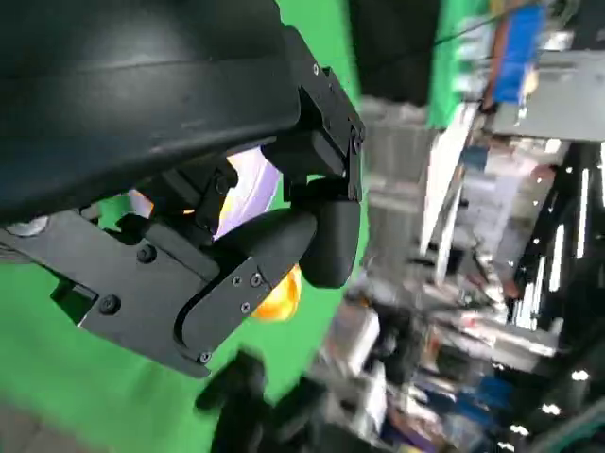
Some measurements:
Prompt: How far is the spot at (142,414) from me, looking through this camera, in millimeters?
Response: 345

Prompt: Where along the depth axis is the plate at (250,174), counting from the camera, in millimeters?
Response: 397

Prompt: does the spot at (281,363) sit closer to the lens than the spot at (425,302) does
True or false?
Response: true

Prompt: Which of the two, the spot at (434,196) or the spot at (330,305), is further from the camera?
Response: spot at (434,196)

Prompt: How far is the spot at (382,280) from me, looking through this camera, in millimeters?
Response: 2865

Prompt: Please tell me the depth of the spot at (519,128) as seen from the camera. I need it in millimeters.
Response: 1356

